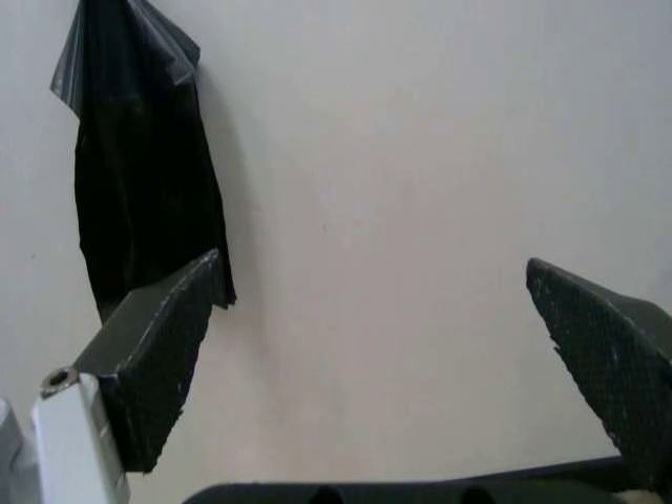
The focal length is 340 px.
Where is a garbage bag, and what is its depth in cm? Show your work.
Pixel: (150, 214)
Endpoints: (75, 165), (207, 145)
Size in the image = √((207 − 75)² + (165 − 145)²) = 134 px
Real size ≈ 17.0 cm
Depth = focal length × real size / size in the image = 340 × 17.0 / 134 = 43.1 cm
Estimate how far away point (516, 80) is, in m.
0.444
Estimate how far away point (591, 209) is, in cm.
47.3
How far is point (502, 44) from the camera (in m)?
0.436
